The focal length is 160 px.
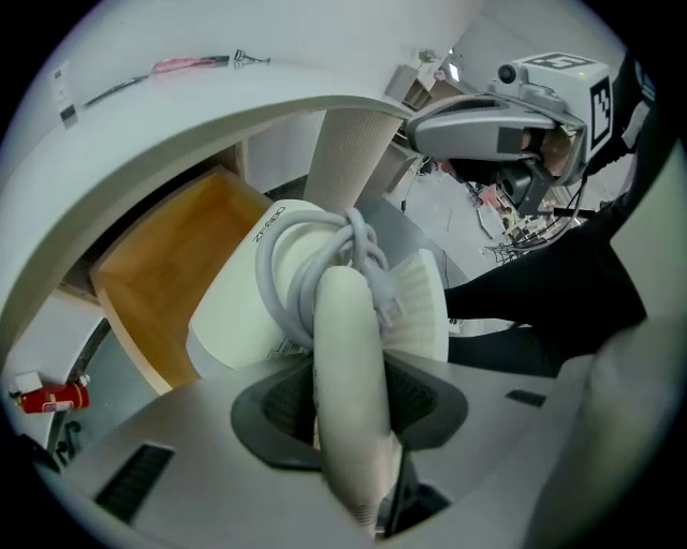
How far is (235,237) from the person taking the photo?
8.94 inches

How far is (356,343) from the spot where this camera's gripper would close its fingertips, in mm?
38

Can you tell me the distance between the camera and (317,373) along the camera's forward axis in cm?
7.7

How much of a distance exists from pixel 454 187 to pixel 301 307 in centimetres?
418.5

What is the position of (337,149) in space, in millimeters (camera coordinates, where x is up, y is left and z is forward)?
(477, 27, 537)

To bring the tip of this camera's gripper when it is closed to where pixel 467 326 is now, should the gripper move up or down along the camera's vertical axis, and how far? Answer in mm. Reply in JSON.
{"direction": "down", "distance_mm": 411}

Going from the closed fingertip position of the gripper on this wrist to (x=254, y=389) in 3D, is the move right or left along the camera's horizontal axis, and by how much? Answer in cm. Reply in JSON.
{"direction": "left", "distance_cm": 4.6}

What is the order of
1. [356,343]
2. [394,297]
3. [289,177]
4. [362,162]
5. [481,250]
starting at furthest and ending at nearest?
[481,250] > [289,177] > [362,162] > [394,297] > [356,343]

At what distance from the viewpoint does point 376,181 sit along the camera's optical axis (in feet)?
4.547

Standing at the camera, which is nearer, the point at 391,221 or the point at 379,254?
the point at 379,254

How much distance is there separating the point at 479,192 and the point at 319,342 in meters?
4.969

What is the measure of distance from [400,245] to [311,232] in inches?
49.07

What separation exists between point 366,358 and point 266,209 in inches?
7.51

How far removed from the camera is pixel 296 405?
7.2cm

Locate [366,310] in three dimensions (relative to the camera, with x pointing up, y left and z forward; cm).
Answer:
(-2.1, -1.2, 8.7)

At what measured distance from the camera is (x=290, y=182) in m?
1.015

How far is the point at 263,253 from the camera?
8.0 cm

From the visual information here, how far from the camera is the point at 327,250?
3.69 inches

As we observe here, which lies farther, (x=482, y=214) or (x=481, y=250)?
(x=482, y=214)

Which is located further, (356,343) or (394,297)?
(394,297)

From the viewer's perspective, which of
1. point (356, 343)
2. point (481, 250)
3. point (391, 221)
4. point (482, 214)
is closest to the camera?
point (356, 343)

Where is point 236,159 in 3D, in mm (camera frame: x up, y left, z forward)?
(159, 150, 174)

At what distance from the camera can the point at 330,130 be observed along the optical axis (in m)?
0.488

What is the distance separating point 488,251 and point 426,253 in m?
3.182

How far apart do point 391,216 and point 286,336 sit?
1.440 meters

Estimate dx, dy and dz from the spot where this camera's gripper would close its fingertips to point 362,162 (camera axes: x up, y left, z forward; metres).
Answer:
(0.501, -0.064, 0.471)

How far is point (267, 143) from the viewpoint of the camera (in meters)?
0.626
